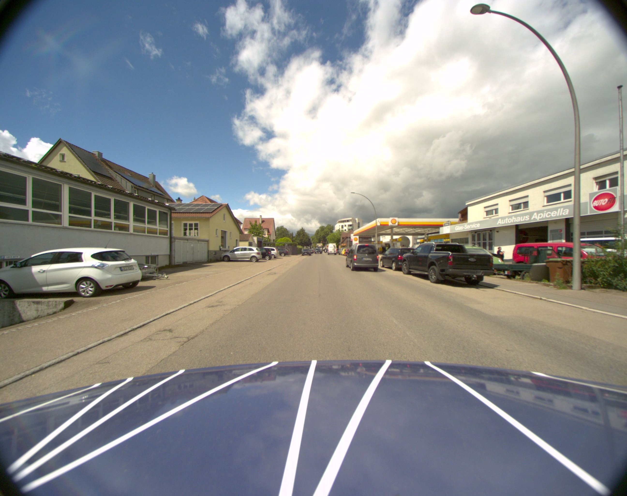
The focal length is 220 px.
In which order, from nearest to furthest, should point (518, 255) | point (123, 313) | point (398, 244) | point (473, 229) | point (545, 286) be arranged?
point (123, 313) → point (545, 286) → point (518, 255) → point (473, 229) → point (398, 244)

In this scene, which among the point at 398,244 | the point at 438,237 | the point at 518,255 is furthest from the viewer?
the point at 438,237

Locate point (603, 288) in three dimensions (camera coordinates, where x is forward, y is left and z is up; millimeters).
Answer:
(7414, -9726, -1264)

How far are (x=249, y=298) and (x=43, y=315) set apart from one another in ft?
17.6

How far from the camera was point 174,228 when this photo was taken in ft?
70.9

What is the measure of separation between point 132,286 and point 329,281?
784 centimetres

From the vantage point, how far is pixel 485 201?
25118 mm

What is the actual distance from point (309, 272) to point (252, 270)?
416cm

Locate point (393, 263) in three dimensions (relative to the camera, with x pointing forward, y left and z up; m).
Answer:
(15.41, -5.52, -0.90)

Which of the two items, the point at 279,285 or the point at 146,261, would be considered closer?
the point at 279,285

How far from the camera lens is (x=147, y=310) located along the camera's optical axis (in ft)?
19.9

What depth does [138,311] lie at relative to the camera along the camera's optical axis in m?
5.92

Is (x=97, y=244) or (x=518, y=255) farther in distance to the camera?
(x=518, y=255)

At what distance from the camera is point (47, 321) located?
5.99m

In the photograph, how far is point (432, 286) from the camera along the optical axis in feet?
31.9

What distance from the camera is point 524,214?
63.0ft

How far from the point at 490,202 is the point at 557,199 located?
19.4 feet

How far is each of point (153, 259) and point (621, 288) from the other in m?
22.6

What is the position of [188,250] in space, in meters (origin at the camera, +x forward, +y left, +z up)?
(18.34, 10.53, -0.02)

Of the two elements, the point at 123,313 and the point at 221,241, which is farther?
the point at 221,241

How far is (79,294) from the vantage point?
22.0 ft

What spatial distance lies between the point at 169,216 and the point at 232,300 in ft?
42.3

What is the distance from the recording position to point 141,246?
13.8 metres
